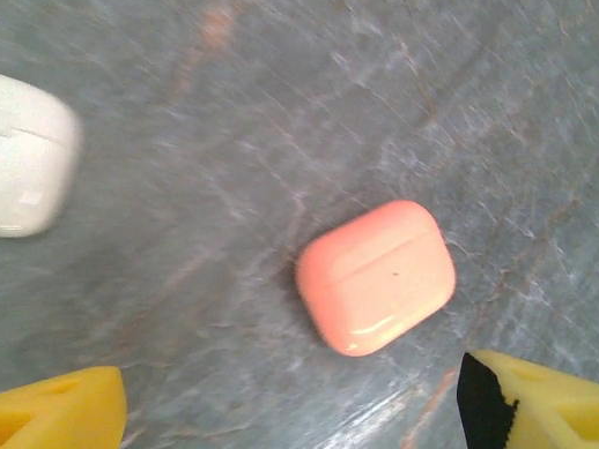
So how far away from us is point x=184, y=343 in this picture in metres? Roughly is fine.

0.15 m.

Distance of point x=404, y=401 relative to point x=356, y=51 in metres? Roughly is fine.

0.14 m.

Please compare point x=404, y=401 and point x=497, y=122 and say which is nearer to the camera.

Point x=404, y=401.

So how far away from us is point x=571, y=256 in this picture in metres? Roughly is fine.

0.23 m.

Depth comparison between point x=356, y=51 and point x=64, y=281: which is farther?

Point x=356, y=51.

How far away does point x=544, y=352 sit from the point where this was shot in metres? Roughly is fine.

0.21 m.

